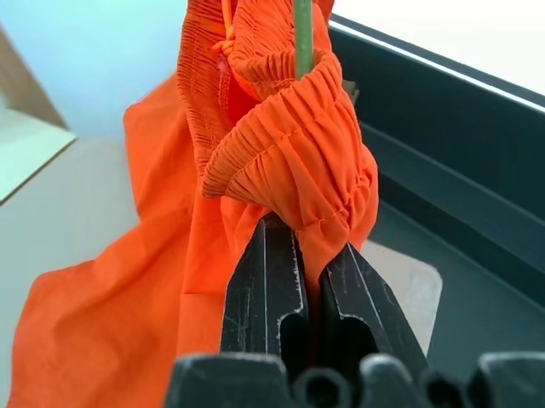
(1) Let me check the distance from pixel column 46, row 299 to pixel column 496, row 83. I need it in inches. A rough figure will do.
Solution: Approx. 32in
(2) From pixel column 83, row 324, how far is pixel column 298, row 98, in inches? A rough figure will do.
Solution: Approx. 9in
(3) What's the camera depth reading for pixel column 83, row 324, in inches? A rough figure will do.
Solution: Approx. 9in
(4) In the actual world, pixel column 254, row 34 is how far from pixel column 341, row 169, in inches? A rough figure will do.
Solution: Approx. 2in
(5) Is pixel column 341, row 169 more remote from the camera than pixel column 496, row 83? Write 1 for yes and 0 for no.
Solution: 0
